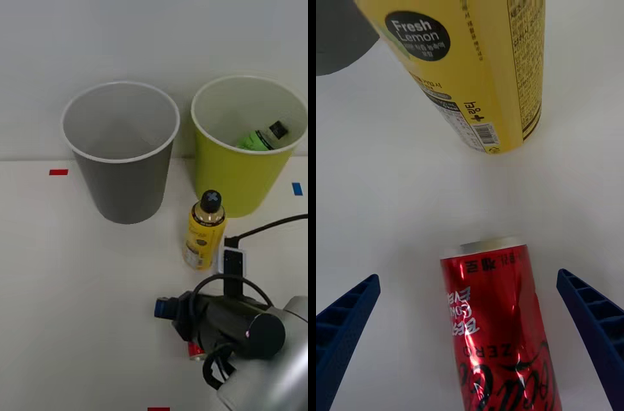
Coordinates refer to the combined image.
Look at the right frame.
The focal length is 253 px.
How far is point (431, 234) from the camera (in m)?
0.191
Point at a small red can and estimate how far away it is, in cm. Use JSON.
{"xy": [496, 321], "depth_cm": 12.2}
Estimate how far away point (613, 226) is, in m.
0.160
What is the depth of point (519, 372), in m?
0.118
